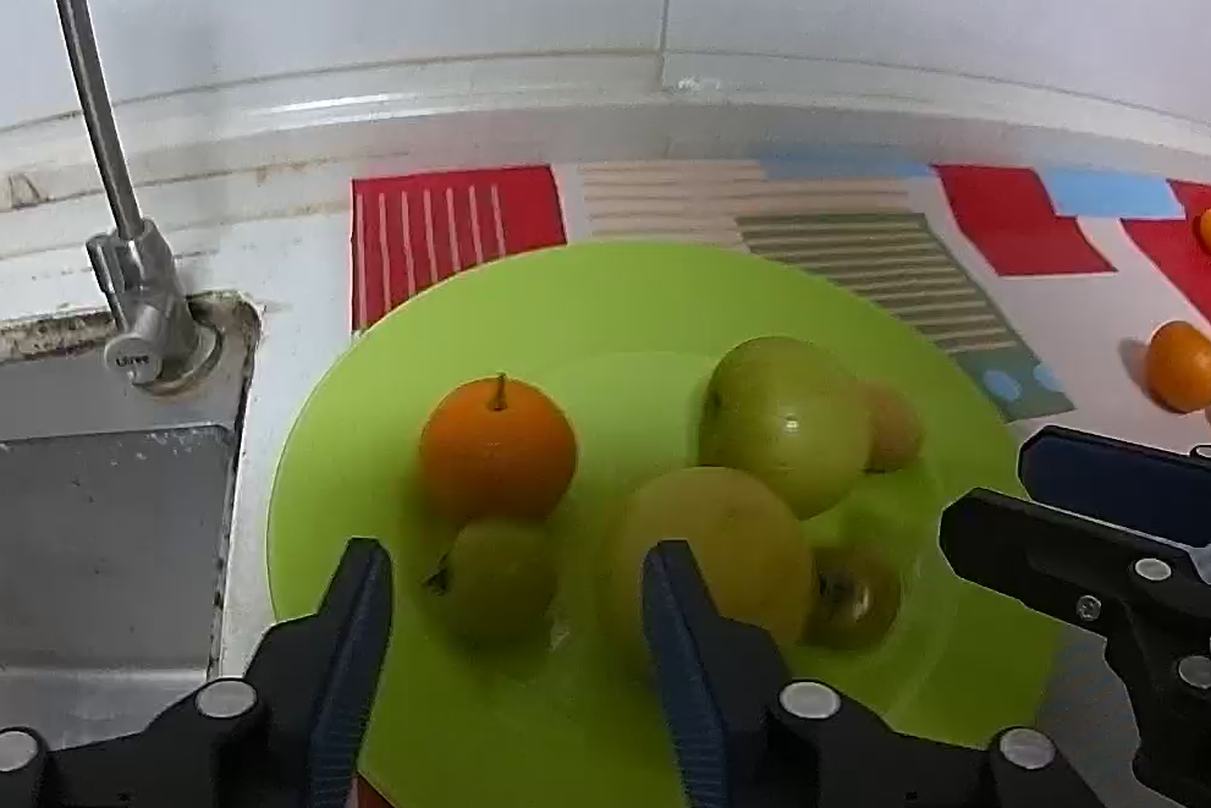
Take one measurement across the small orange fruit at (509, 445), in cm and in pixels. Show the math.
True size ≈ 3.9 cm
Edge pixels: (418, 450), (576, 443)
Size in pixels = √((576 - 418)² + (450 - 443)²) = 158 px
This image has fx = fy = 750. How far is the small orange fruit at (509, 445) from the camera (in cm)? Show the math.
Depth = focal length × true size / size in pixels = 750 × 3.9 / 158 = 18.5 cm
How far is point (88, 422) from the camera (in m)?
0.254
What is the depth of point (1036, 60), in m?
0.335
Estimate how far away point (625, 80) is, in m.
0.324
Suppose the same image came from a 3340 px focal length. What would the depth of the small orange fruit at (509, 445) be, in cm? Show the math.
Depth = focal length × true size / size in pixels = 3340 × 3.9 / 158 = 82.4 cm
